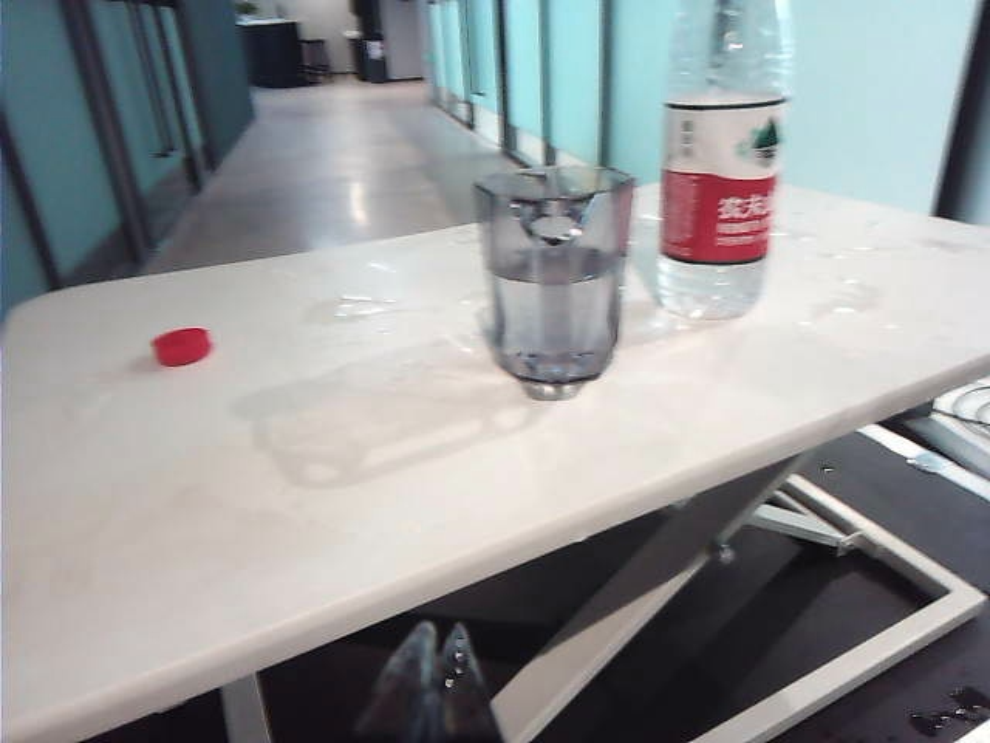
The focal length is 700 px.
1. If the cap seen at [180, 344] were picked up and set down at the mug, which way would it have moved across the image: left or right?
right
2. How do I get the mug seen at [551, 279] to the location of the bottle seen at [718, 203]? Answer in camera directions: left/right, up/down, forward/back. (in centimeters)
right 10.1 cm, then up 5.3 cm, then forward 6.6 cm
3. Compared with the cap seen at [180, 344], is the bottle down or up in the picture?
up
